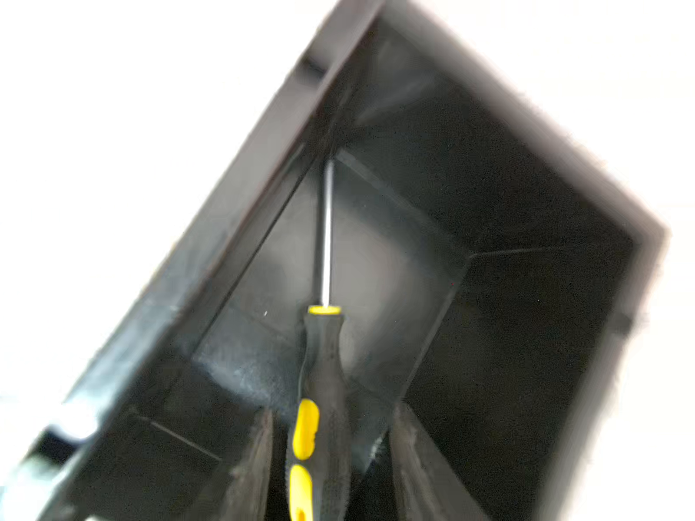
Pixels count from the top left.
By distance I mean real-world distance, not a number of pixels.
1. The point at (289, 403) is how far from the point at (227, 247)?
9.6 cm
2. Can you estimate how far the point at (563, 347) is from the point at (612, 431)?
14.6 cm
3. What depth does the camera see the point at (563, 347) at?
9.8 cm
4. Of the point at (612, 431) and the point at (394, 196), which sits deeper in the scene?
the point at (612, 431)
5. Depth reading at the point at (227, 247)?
6.9 cm
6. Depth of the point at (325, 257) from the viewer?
14.4 cm
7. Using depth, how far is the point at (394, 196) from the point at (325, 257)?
4.8 cm
